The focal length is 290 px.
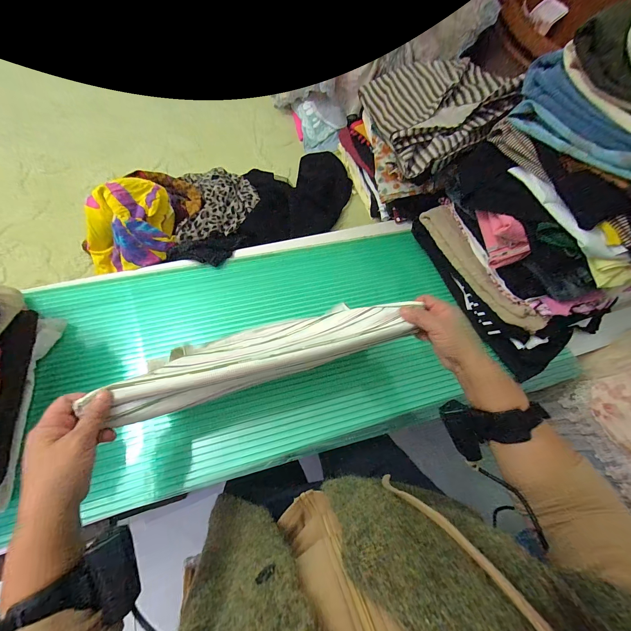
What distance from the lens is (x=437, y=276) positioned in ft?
2.055

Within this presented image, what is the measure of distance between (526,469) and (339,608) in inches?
10.50

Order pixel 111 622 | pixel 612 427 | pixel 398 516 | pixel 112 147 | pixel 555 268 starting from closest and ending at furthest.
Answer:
pixel 398 516 < pixel 111 622 < pixel 555 268 < pixel 612 427 < pixel 112 147

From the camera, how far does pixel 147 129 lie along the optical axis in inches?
32.37

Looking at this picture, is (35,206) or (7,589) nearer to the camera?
(7,589)

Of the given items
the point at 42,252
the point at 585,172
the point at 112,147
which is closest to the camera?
the point at 585,172

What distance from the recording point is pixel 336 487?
328 mm

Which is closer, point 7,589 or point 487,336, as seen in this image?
point 7,589

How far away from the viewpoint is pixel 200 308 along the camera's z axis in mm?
619

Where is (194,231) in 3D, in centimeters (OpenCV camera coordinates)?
(-26.2, -18.2, 62.2)

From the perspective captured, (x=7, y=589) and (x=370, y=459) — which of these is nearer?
(x=7, y=589)

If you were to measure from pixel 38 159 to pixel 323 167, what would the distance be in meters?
0.745

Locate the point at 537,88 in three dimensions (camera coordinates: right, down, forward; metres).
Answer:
(0.310, -0.317, 0.400)

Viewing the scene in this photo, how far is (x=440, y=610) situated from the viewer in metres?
0.155

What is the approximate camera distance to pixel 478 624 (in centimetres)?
14.6

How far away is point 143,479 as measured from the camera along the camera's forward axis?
0.528m

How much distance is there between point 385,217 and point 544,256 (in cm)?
34.7

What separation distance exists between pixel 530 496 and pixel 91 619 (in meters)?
0.451

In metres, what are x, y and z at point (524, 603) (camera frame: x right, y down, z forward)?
(0.114, 0.157, 0.156)

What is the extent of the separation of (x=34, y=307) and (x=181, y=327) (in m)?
0.237

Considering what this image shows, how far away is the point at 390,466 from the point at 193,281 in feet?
1.798

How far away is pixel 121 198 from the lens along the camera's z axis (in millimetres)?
567

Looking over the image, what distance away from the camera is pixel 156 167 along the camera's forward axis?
77.7cm
